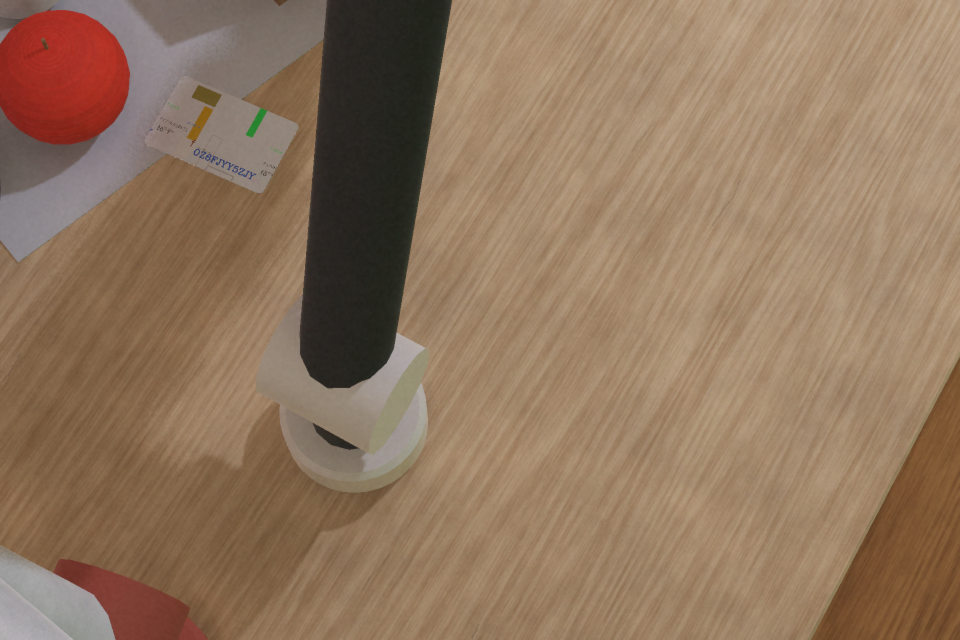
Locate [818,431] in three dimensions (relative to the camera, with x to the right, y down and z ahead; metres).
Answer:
(0.205, 0.067, 1.060)

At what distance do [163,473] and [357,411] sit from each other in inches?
7.14

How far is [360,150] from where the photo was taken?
2.507ft

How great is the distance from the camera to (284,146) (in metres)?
1.123

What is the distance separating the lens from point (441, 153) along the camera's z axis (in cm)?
112.3

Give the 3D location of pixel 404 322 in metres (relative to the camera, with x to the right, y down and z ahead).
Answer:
(-0.047, 0.002, 1.085)

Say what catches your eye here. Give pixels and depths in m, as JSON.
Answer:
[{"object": "card", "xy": [221, 134], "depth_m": 1.126}]

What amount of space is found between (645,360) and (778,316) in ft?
0.289

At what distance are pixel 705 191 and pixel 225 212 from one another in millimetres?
305

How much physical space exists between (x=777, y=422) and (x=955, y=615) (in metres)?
0.934

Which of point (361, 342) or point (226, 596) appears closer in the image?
point (361, 342)

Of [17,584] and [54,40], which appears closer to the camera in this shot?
[17,584]

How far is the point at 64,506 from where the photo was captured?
1.047 metres

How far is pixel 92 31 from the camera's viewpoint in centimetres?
107.6

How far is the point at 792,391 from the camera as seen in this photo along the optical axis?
3.507ft

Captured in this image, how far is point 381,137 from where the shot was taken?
2.477 feet

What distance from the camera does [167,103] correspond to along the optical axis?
3.719ft

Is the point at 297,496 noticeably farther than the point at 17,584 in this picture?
Yes
